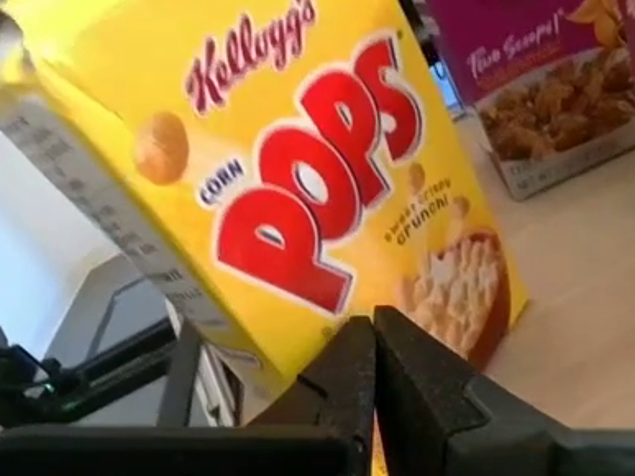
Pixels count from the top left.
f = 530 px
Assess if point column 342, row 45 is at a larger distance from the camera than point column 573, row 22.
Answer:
no
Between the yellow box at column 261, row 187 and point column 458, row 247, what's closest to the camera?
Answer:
yellow box at column 261, row 187
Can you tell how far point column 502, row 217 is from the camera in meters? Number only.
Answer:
0.201
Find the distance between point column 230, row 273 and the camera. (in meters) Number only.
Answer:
0.100
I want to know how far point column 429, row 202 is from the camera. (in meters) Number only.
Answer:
0.132
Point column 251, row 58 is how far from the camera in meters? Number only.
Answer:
0.103
